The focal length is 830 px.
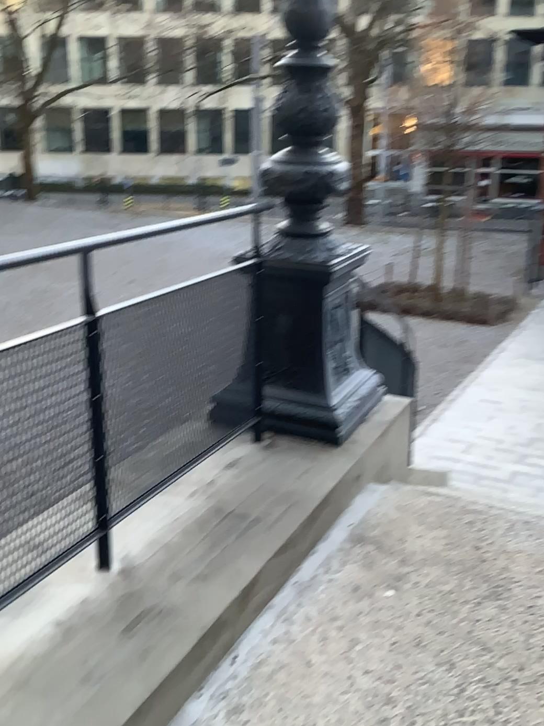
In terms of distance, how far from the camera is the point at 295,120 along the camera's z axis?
132 inches

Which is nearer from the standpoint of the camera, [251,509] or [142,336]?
[142,336]

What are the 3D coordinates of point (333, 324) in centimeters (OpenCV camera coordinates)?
(28, -17, 369)

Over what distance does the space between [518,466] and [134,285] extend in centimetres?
236

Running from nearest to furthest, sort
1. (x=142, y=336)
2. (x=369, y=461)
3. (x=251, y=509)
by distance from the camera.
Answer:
(x=142, y=336) → (x=251, y=509) → (x=369, y=461)

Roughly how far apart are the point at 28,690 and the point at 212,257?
5.15 feet

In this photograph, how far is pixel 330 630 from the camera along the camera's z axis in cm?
257

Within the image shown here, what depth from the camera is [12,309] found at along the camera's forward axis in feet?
6.92

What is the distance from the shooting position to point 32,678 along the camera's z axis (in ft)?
6.92

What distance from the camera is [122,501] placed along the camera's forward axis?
2695 millimetres

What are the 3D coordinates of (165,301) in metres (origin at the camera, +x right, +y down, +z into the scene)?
(-0.36, -0.21, 2.76)

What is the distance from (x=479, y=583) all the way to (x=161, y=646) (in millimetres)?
1146

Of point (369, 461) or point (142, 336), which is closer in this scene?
point (142, 336)

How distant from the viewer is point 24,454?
2.20 metres

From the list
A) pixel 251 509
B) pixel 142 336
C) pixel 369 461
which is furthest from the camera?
pixel 369 461

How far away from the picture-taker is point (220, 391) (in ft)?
10.6

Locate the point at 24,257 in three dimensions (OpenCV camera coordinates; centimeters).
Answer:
(-63, -27, 209)

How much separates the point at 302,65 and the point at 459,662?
2.27 metres

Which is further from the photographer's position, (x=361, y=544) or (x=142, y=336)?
(x=361, y=544)

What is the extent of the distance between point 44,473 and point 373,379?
6.91 feet

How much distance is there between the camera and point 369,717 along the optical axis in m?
2.21

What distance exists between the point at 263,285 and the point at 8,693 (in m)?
1.94

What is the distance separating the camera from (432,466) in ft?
13.5
